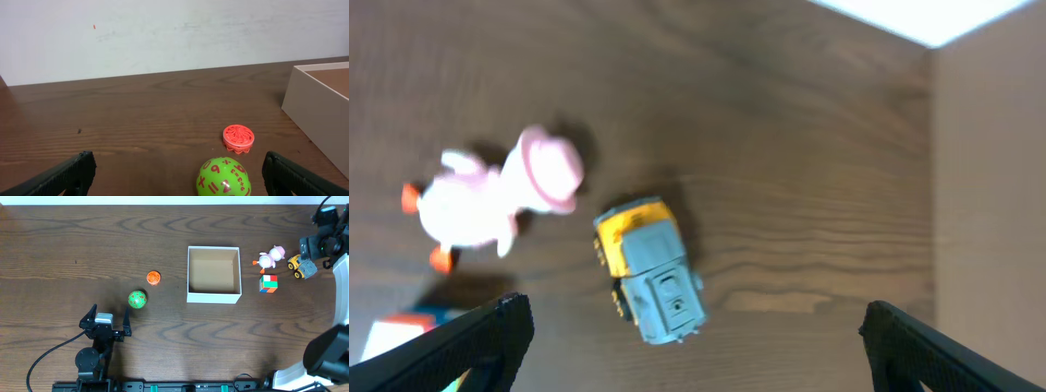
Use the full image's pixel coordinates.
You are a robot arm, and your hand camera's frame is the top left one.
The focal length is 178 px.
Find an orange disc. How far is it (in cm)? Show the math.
Position in the image: (238, 138)
Edges: (223, 139), (254, 139)
Size in pixels = 254 − 223 = 31 px
Physical size ≈ 5.0 cm
Depth = focal length × physical size ÷ size in pixels = 178 × 5.0 ÷ 31 = 28.7 cm
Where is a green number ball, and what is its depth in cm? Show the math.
Position in the image: (223, 177)
Edges: (197, 176), (248, 176)
Size in pixels = 248 − 197 = 51 px
Physical size ≈ 5.8 cm
Depth = focal length × physical size ÷ size in pixels = 178 × 5.8 ÷ 51 = 20.2 cm
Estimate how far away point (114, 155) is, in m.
0.32
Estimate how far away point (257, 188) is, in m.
0.25
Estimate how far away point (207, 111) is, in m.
0.41
